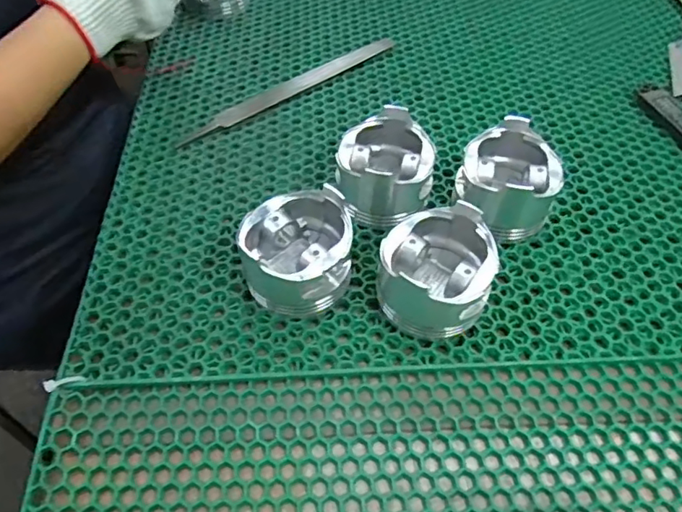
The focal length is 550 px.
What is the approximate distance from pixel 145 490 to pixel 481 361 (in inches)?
8.30

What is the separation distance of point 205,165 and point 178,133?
5.0 centimetres

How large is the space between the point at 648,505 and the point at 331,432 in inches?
7.04

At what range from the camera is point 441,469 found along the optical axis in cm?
31.0

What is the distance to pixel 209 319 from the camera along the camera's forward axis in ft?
1.19

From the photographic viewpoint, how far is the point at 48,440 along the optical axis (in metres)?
0.31

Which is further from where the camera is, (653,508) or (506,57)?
(506,57)

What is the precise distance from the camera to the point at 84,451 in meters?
0.31

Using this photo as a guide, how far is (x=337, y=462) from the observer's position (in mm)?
311

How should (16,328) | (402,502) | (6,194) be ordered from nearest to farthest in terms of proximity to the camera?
(402,502)
(6,194)
(16,328)

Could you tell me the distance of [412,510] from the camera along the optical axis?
297 mm

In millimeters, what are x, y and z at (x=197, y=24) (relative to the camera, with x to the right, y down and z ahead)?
(-153, -246, 583)

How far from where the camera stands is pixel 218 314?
0.37 meters

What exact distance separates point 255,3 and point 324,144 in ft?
0.83

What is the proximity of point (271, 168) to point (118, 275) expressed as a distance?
0.15m

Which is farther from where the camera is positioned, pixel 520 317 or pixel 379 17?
pixel 379 17

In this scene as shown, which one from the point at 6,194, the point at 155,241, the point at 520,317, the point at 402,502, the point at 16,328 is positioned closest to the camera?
the point at 402,502

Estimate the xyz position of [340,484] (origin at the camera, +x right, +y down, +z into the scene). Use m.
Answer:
(0.000, 0.127, 0.305)

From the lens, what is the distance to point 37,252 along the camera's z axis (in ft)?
1.84

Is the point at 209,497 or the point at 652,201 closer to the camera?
the point at 209,497

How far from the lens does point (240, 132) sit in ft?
1.56

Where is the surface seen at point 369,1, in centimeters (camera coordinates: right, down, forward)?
(3.2, -28.4, 61.3)

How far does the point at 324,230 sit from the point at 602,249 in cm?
20.5
